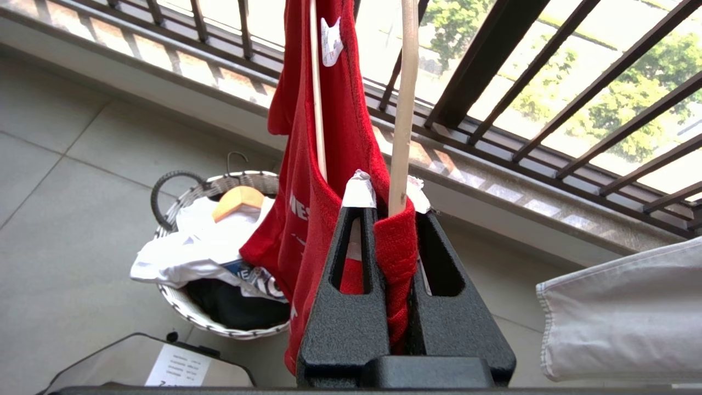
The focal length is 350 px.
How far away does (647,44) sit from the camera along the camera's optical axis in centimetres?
50.1

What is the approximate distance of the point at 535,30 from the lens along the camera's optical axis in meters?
0.530

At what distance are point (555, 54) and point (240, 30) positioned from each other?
1.873 ft

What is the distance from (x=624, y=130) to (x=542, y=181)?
16.8cm

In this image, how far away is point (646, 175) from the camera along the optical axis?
0.701 m

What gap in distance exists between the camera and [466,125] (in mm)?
720

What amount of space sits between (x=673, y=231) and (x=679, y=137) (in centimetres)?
21.3

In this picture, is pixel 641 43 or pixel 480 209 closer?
pixel 641 43

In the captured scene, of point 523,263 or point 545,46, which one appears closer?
point 545,46

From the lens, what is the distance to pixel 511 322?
33.14 inches

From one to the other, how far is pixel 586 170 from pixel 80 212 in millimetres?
1204

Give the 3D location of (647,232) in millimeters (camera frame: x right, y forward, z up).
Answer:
(595, 730, -67)

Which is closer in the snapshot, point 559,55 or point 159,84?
point 559,55

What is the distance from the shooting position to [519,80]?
0.604 metres

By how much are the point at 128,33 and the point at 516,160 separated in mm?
877

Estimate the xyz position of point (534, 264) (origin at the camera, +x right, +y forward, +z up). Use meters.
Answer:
(0.435, 0.868, -0.156)

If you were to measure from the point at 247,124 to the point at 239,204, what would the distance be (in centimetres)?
27.7

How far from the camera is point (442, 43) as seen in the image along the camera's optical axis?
0.615 meters

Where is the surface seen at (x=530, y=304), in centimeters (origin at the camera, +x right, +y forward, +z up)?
(42.1, 86.0, -25.0)

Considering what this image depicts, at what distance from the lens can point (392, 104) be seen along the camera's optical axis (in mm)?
770

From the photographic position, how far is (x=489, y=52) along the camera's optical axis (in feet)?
1.792
